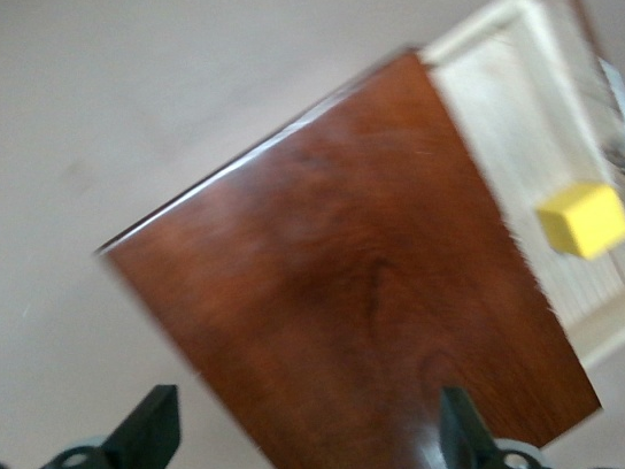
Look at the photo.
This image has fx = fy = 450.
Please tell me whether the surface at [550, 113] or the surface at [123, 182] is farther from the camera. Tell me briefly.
That's the surface at [123, 182].

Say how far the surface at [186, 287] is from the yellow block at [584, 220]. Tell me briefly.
My estimate is 34.1 centimeters.

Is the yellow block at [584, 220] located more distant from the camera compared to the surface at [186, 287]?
yes

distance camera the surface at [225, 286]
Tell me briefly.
The depth is 31.5 centimeters.

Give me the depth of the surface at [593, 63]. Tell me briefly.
Approximately 34.4 centimeters.

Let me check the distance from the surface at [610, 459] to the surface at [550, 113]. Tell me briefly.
Approximately 55.1 centimeters.

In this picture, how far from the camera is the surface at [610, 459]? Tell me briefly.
Somewhere near 63.4 centimeters.

